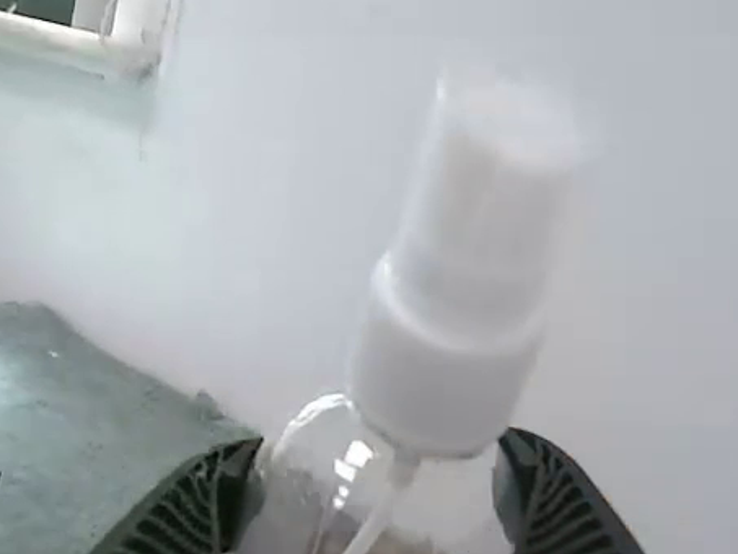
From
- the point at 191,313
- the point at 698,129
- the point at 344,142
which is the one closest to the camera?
the point at 698,129

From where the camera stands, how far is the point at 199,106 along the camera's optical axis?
63.7 cm

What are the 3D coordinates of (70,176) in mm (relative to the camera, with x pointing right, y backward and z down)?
(-289, -735, -97)

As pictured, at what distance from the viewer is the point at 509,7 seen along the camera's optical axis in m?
0.48

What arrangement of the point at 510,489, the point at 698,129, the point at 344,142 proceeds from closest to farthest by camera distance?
the point at 510,489, the point at 698,129, the point at 344,142

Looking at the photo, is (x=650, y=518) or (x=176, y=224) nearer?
(x=650, y=518)

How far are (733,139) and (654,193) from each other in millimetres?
55

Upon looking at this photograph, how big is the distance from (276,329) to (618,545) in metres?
0.56

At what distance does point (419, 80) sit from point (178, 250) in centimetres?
28.6

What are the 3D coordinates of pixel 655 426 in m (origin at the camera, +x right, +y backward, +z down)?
(0.194, -0.487, 0.101)

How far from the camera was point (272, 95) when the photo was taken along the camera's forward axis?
1.948 ft

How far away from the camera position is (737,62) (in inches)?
16.68

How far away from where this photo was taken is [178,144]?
65.7 centimetres

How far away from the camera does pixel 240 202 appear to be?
63.3 cm

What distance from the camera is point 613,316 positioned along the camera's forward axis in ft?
1.61

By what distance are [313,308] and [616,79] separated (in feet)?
0.97

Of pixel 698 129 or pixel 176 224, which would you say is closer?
pixel 698 129

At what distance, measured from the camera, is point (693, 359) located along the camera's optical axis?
469 millimetres

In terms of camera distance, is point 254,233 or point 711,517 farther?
point 254,233

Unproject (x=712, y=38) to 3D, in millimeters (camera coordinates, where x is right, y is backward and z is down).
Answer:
(200, -424, -139)

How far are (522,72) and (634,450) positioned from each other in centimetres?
26.8

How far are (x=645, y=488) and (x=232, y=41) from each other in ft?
1.52

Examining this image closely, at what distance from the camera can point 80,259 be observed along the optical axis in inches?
29.53
